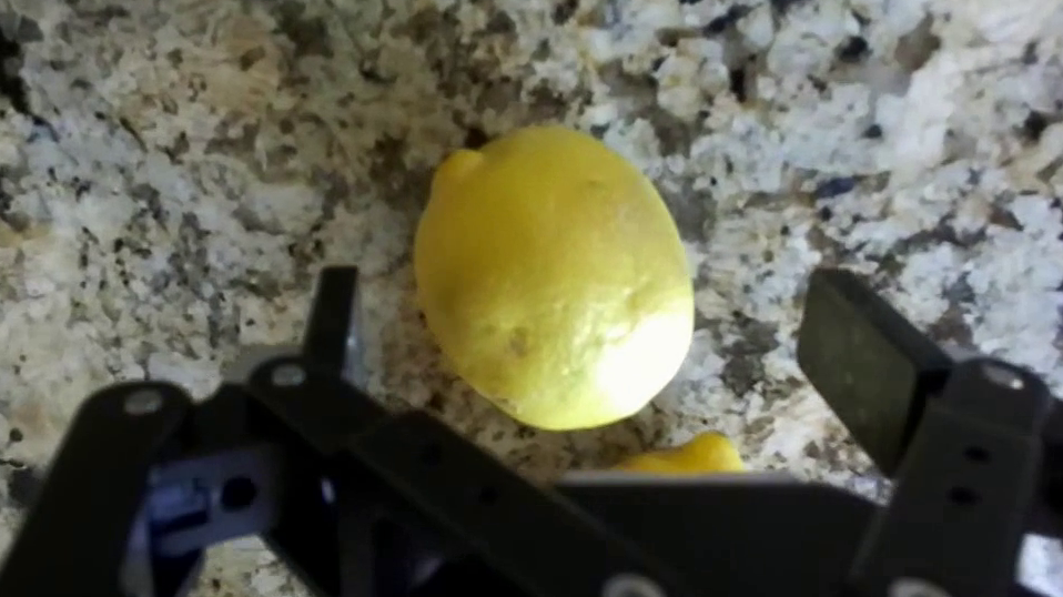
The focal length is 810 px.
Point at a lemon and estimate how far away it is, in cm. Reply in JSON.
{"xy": [548, 250], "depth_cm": 15.2}
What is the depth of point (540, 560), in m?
0.073
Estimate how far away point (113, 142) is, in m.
0.211
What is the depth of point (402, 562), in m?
0.104
